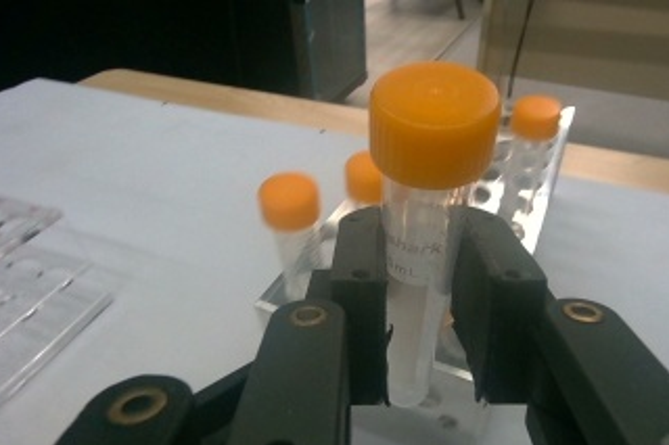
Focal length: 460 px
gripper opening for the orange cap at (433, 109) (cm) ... 1.7
